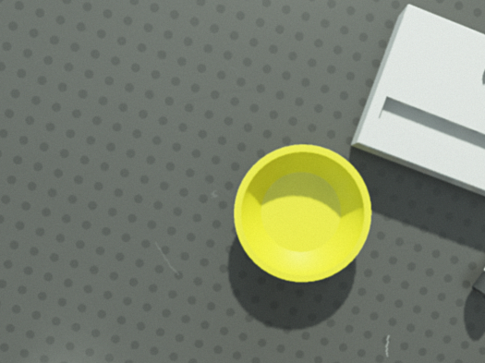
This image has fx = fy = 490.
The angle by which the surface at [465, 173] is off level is 0 deg.
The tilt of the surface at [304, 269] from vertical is 33 deg.
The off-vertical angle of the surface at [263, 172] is 35 deg.
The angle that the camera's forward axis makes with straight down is 3 deg.
